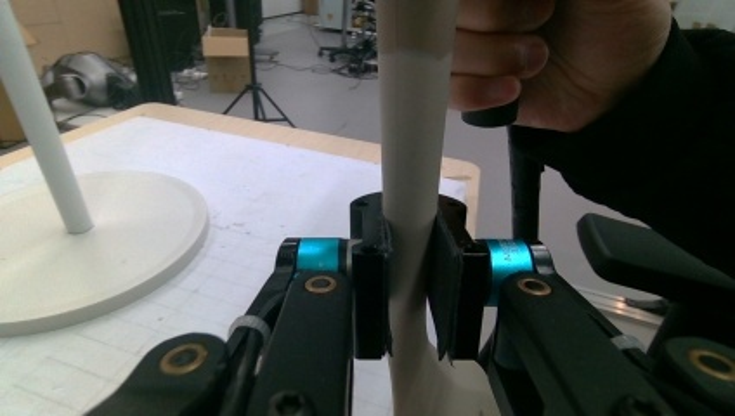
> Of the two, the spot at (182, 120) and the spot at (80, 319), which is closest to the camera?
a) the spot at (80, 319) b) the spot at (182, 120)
a) the spot at (80, 319)
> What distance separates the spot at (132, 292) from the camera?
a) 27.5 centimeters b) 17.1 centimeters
a) 27.5 centimeters
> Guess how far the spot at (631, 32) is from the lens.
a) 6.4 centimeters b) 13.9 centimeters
b) 13.9 centimeters
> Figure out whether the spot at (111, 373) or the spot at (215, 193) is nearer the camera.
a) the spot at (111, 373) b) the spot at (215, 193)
a) the spot at (111, 373)
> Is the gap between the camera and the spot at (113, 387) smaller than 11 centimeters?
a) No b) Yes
a) No
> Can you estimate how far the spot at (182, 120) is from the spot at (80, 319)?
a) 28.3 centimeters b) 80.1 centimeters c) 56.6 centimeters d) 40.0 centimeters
d) 40.0 centimeters
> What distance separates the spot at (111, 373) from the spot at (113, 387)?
1.0 centimeters
